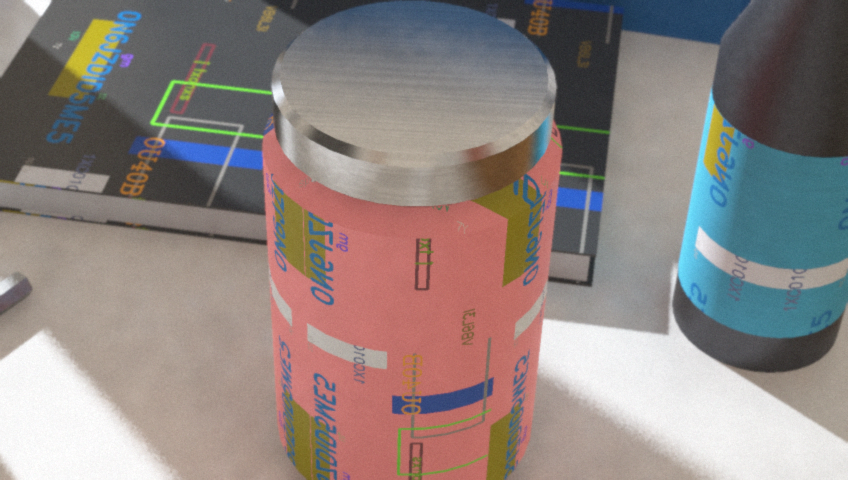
The jar at column 409, row 241 appears at a camera distance of 33.6 centimetres.
The actual distance between the jar at column 409, row 241 and the spot at pixel column 24, row 54 is close to 26.1 centimetres.
In camera coordinates, the spot at pixel column 320, row 301 has a depth of 35.8 centimetres.
In camera coordinates, the spot at pixel column 377, row 89 has a depth of 34.4 centimetres.
